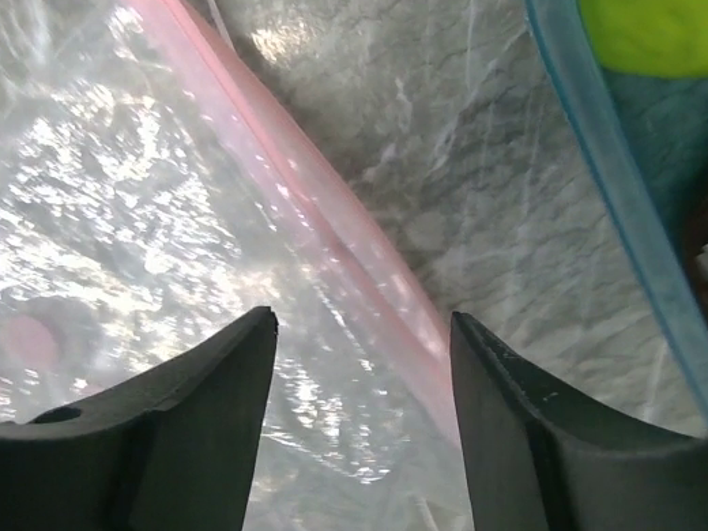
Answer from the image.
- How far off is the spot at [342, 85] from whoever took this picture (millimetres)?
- 198mm.
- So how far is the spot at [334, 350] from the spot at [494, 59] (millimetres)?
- 139mm.
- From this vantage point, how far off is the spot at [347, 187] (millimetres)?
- 213mm.
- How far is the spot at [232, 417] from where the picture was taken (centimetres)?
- 11.0cm.
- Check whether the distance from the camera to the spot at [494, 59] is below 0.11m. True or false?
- False.
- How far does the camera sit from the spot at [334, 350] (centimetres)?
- 24.3cm.
